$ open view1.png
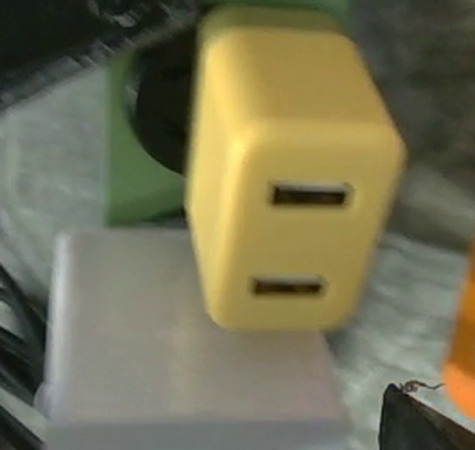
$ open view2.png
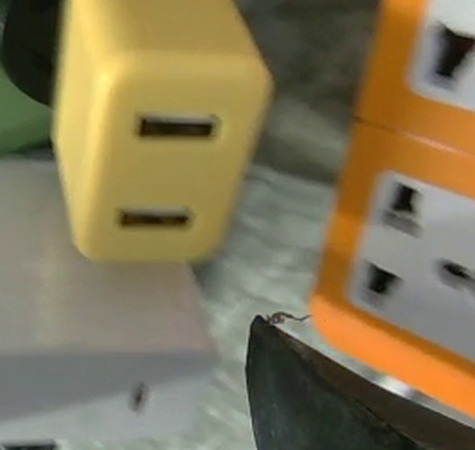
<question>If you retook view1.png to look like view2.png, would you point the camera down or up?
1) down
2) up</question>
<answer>1</answer>
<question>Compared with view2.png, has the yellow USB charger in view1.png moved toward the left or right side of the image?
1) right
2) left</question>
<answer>1</answer>
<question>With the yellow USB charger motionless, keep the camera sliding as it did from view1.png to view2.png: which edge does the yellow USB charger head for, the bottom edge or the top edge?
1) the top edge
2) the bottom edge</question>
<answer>1</answer>
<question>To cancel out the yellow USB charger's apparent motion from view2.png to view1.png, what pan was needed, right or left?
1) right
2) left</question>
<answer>1</answer>
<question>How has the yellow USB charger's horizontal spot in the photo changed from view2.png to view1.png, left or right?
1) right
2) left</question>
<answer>1</answer>
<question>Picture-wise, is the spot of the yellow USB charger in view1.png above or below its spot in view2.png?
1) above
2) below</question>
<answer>2</answer>
